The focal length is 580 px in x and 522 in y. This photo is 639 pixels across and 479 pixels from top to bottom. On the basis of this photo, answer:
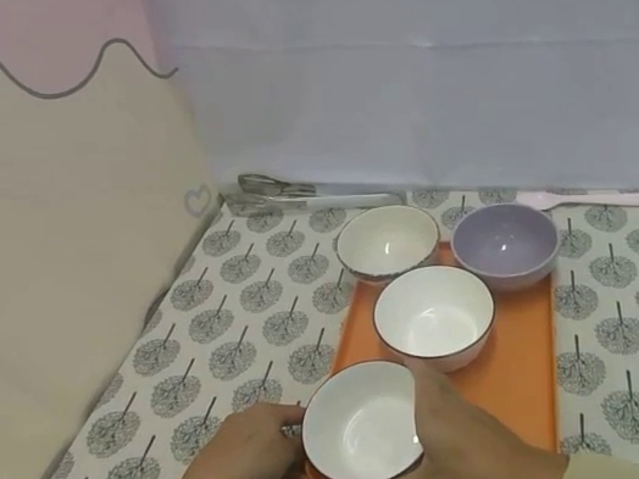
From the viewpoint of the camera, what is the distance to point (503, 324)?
576 millimetres

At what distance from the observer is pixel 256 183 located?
0.836 m

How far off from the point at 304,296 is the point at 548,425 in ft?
1.010

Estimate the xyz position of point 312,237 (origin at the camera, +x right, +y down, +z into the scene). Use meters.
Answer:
(-0.007, -0.003, 0.753)

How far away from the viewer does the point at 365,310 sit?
2.034 ft

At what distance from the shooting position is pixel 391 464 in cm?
46.9

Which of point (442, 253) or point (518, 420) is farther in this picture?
point (442, 253)

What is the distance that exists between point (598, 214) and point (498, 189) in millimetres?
132

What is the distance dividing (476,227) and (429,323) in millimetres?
124

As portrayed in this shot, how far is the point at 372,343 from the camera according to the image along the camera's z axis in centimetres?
59.4

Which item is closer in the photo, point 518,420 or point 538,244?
point 518,420

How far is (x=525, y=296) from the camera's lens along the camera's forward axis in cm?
58.8

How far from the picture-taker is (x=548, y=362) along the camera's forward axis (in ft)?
1.744

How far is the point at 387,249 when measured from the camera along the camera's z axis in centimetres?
65.2

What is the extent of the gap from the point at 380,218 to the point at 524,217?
0.525 feet

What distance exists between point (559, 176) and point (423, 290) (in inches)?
10.16

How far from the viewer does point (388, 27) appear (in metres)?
0.614

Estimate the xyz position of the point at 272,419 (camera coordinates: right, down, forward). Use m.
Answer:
(-0.034, 0.158, 0.498)

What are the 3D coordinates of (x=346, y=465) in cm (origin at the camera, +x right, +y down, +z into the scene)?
(2.3, 19.3, 47.6)

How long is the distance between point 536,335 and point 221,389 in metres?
0.320
